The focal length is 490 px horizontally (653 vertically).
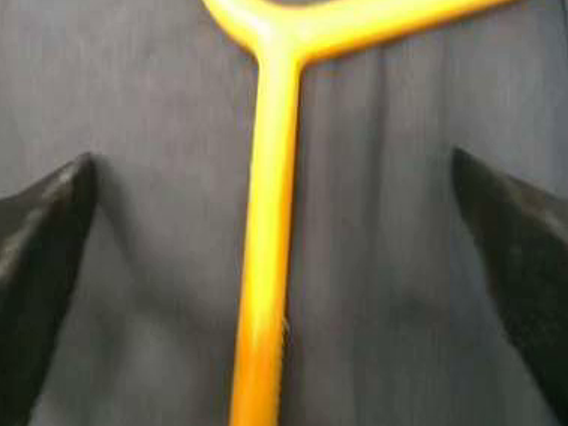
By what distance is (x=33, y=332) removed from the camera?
9.3 centimetres

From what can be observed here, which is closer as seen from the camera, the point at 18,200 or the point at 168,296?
the point at 18,200

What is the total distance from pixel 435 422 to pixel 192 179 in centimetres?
8.7

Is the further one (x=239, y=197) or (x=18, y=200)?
(x=239, y=197)

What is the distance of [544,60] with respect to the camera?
0.149 metres

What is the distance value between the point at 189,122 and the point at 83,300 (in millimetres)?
50

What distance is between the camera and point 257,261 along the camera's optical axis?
13.5 centimetres

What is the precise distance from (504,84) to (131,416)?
13.1cm

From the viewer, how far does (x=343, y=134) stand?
0.144m

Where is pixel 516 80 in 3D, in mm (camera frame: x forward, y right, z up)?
(149, 67, 29)

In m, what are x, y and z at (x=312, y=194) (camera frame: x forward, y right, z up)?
(0.143, 0.008, 0.004)

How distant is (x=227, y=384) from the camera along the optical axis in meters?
0.142

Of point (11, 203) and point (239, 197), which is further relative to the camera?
point (239, 197)

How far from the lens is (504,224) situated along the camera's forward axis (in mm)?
115

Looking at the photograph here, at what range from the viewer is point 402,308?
146 mm

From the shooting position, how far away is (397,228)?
0.479ft

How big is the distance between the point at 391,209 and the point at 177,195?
0.063 meters

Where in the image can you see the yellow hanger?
(272, 192)
